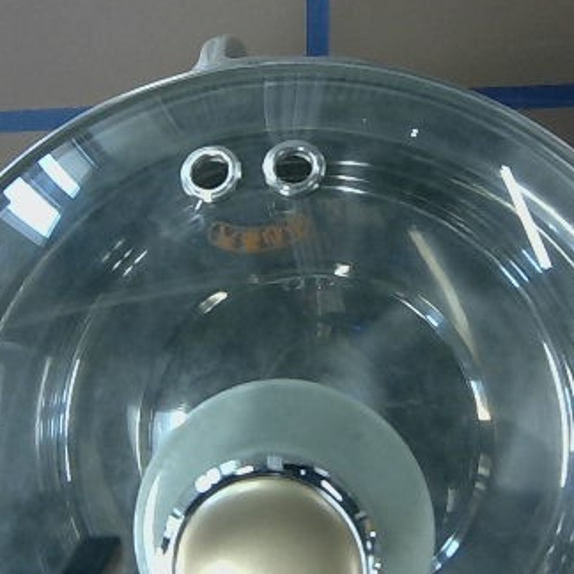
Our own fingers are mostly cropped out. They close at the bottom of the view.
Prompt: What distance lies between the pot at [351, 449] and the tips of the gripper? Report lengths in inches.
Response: 0.9 inches.

